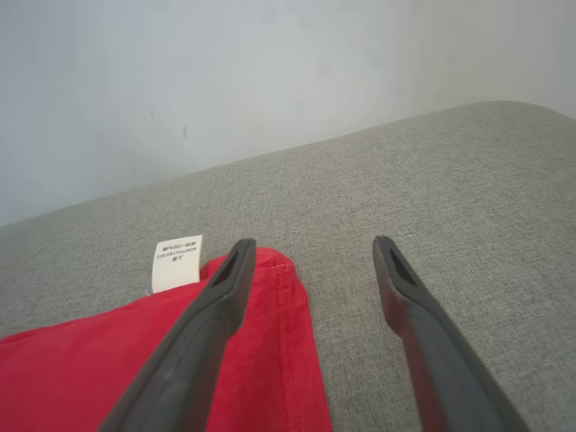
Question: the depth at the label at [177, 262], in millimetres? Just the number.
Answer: 149

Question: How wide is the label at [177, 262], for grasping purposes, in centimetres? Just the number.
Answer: 2.5

